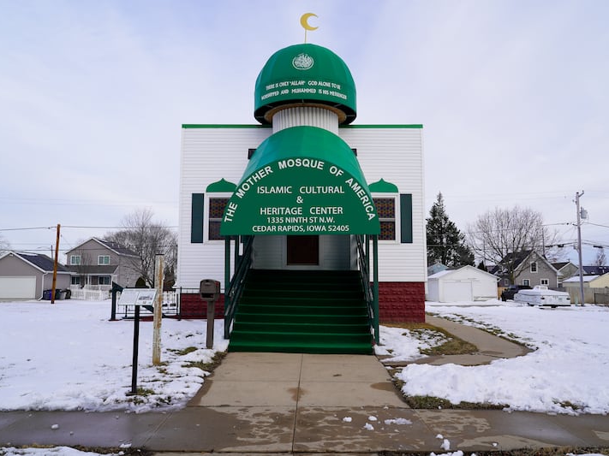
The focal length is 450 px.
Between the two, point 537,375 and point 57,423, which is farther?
point 537,375

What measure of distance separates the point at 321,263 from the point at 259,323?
4.00 m

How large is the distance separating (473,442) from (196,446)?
2.69 meters

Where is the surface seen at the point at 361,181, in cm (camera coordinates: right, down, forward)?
(119, -96, 924)

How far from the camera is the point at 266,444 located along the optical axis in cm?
435

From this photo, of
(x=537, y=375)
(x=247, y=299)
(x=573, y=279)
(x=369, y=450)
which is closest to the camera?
(x=369, y=450)

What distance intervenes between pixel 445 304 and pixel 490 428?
31074mm

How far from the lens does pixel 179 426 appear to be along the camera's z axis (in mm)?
4826

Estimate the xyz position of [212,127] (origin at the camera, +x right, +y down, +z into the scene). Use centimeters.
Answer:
(-284, -313, 1392)

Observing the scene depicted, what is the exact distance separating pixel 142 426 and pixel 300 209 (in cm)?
499

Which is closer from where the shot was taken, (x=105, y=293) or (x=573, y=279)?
(x=105, y=293)

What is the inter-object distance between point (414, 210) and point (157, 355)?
8.94 m

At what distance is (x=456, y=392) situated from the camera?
5.97 meters

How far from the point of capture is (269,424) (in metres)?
4.92

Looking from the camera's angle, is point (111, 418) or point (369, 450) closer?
point (369, 450)

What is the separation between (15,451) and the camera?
4.10 metres

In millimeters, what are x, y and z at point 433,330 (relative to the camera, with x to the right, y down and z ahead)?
(3497, 2775, 12067)

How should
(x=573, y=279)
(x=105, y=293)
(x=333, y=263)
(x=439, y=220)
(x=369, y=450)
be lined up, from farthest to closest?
(x=439, y=220) > (x=573, y=279) > (x=105, y=293) > (x=333, y=263) > (x=369, y=450)

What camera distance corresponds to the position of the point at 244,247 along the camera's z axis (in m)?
11.6

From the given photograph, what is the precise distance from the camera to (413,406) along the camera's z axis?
5.55m

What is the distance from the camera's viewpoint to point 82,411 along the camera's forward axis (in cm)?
528

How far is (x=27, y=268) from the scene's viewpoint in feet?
143

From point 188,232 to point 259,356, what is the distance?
6089 millimetres
